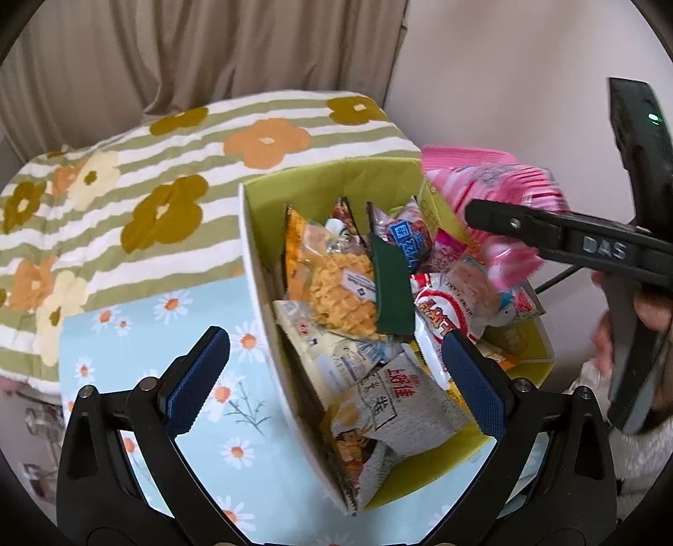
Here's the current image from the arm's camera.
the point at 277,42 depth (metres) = 0.837
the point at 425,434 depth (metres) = 0.127
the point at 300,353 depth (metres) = 0.214
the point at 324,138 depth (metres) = 0.819
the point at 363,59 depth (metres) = 1.009
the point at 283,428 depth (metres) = 0.247
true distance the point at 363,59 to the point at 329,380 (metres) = 1.371
